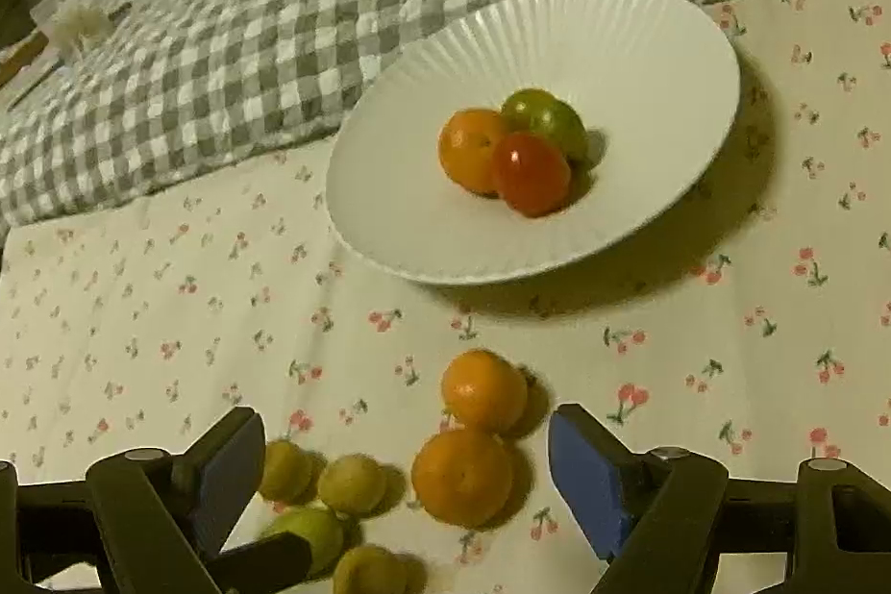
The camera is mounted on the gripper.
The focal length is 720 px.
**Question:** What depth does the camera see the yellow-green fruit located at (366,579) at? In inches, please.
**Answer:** 9.3 in

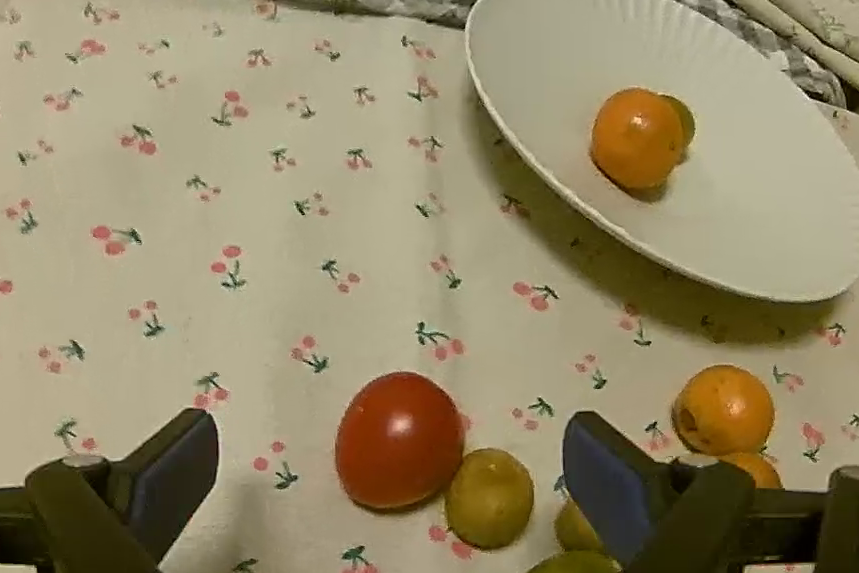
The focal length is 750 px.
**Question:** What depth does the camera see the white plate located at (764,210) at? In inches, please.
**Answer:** 12.8 in

